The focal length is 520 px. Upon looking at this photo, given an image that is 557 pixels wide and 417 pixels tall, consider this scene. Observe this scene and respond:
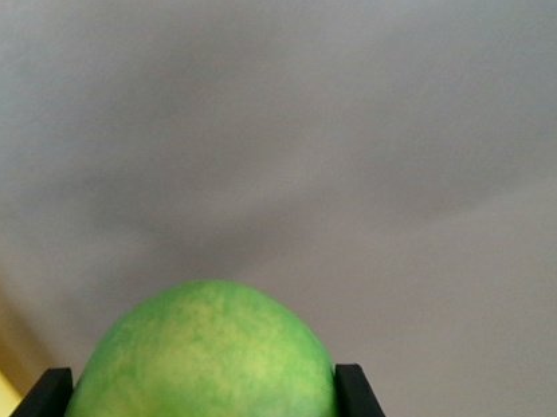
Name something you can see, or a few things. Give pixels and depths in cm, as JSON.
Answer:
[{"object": "apple", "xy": [196, 357], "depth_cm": 12.7}]

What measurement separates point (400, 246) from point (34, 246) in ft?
0.684

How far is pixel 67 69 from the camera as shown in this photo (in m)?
0.245

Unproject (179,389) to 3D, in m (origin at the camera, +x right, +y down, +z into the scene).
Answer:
(-0.023, 0.043, 0.122)

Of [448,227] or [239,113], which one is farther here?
[448,227]

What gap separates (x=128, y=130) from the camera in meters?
0.260

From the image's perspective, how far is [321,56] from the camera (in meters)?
0.246

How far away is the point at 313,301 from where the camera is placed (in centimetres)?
31.2

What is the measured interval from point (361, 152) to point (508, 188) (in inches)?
3.16

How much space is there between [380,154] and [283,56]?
0.232ft

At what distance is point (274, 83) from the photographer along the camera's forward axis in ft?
0.824

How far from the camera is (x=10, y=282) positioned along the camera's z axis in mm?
301

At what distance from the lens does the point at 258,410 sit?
123 millimetres

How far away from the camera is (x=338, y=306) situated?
0.314m

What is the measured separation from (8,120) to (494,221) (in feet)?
0.861

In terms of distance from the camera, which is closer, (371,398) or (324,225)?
(371,398)

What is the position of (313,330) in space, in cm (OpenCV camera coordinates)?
(2.1, 7.4, 32.2)

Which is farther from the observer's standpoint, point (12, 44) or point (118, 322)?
point (12, 44)
